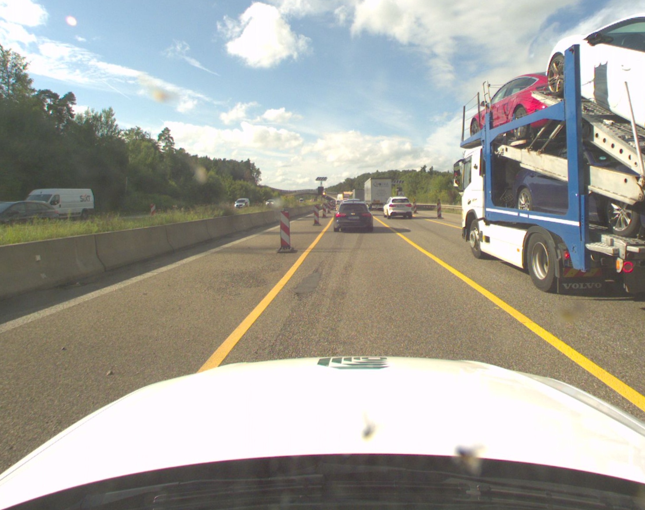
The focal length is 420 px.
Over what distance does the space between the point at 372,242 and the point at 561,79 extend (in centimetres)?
926

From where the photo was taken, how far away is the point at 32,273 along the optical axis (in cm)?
786

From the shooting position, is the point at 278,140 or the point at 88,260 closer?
the point at 88,260

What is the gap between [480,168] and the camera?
31.5ft

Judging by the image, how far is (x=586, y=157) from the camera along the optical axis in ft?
16.8

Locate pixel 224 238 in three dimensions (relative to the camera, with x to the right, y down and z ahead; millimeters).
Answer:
(-4060, -767, 18118)

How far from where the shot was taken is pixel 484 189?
945 cm

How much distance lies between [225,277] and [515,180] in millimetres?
6595

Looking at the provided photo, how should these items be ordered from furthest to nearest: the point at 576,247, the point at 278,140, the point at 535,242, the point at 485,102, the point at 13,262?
the point at 278,140 > the point at 485,102 > the point at 13,262 > the point at 535,242 > the point at 576,247

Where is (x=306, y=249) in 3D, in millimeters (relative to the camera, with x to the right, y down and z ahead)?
(-445, -202, 13028)

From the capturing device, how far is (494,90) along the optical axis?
327 inches

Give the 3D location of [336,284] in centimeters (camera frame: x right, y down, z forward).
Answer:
(27, 48, 756)

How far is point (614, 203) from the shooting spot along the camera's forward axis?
5.33 metres

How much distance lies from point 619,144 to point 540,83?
306 cm

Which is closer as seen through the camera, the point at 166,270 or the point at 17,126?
the point at 166,270

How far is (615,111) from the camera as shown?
518cm

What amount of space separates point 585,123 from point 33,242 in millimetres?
9191

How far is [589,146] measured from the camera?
5099 mm

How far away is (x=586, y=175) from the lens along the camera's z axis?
5146 mm

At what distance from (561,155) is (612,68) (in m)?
1.37

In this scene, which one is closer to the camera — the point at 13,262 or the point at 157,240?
the point at 13,262

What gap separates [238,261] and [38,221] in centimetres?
456

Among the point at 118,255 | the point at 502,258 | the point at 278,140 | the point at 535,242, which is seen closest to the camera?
the point at 535,242
